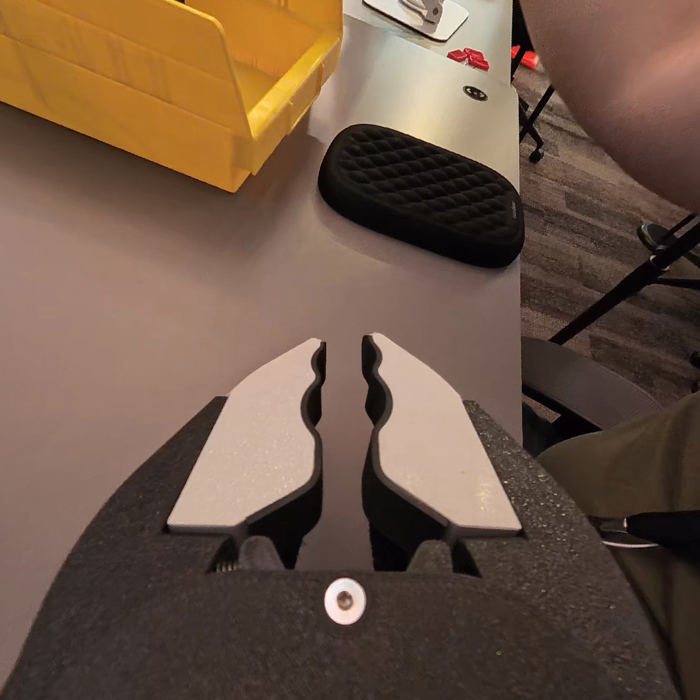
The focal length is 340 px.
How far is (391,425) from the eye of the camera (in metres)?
0.085

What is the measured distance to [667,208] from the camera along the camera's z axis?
6.895 ft

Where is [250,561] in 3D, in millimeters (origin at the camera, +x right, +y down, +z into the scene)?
(-17, 36, 55)

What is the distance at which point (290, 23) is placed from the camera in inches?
12.75

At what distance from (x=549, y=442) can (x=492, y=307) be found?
0.694 feet

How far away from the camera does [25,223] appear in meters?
0.204

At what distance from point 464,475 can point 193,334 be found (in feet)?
0.562

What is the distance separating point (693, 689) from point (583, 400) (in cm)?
27.2

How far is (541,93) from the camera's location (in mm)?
2427

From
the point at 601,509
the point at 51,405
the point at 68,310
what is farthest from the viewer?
the point at 601,509

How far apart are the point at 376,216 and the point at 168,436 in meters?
0.210

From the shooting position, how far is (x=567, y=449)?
305mm

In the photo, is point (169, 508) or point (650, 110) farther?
point (650, 110)

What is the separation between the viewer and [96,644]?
0.046 m

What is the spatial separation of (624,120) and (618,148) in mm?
27

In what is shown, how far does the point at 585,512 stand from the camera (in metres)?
0.237

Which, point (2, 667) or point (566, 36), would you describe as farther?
point (566, 36)

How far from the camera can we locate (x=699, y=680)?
0.158 metres

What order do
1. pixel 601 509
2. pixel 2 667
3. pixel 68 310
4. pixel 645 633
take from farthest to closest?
pixel 601 509, pixel 68 310, pixel 2 667, pixel 645 633

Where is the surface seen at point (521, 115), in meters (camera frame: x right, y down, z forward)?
(0.953, -1.296, 1.951)

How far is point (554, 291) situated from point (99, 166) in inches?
62.14

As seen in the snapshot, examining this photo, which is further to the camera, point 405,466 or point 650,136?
point 650,136

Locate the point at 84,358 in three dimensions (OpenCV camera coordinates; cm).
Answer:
(-13.6, 0.5, 17.3)
